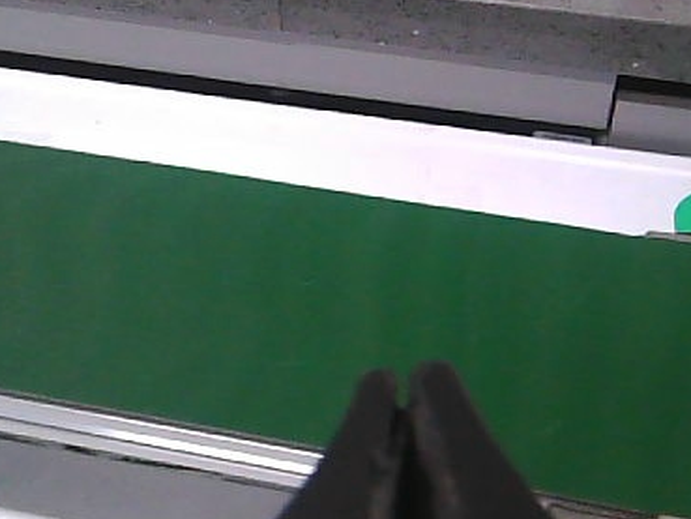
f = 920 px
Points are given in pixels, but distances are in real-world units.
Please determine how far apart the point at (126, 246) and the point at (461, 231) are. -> Roughly 0.148 m.
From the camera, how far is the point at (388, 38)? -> Roughly 0.585 m.
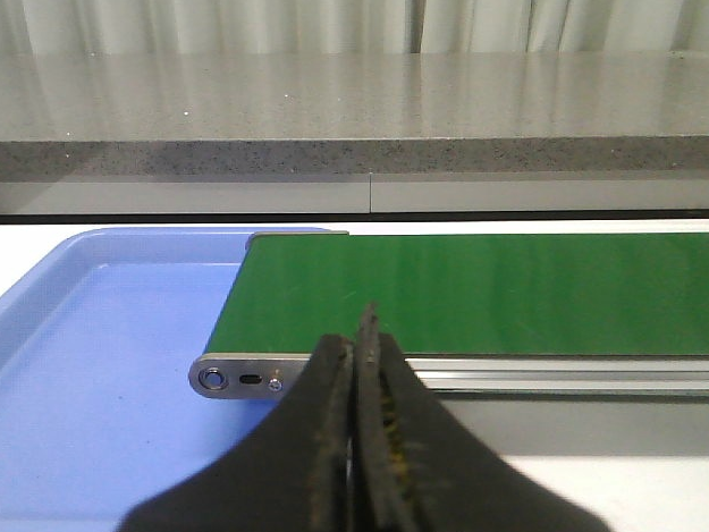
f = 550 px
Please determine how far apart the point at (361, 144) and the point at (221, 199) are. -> Roughly 0.168 m.
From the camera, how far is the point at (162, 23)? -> Roughly 1.098 m.
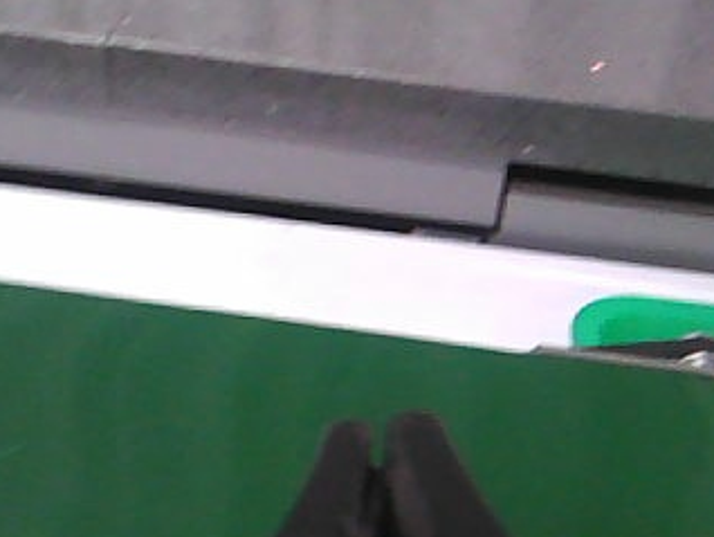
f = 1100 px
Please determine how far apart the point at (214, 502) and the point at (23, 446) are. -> Roughly 0.067 m.
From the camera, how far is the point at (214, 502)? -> Roughly 0.351 m.
